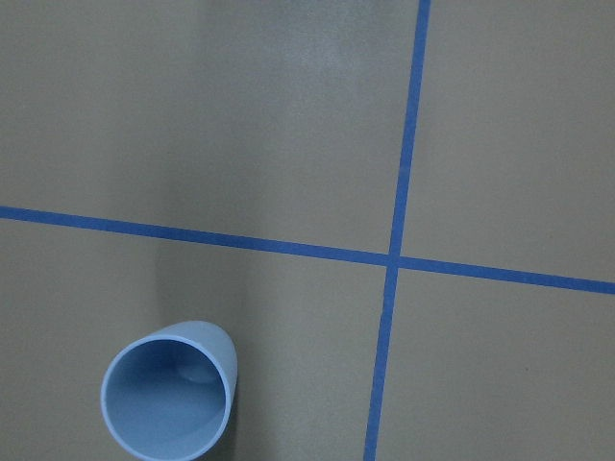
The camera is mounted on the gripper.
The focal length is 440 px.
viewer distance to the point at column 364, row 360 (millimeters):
377
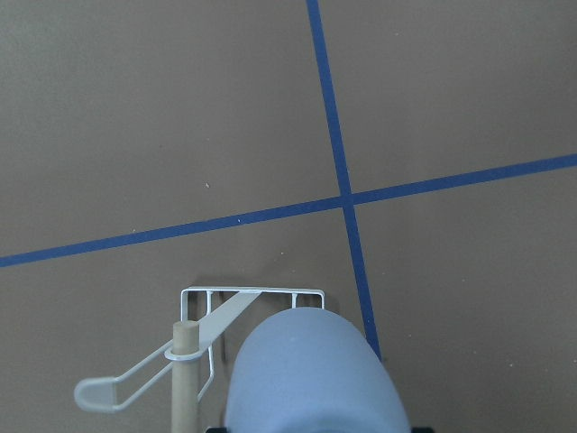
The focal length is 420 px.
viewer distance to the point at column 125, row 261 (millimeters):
410
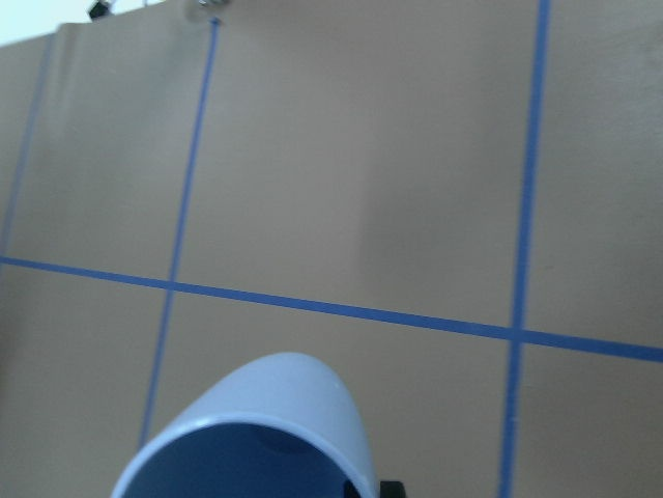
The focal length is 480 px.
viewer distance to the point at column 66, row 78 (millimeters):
779
